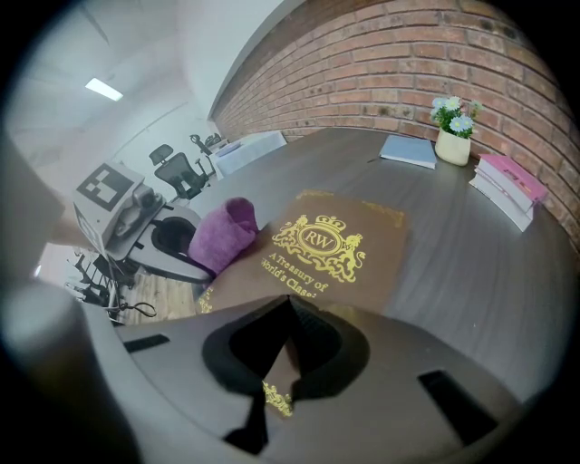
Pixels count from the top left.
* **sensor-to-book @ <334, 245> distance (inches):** 5
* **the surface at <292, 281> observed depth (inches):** 5
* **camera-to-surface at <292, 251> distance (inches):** 6
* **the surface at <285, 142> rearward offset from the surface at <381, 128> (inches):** 24
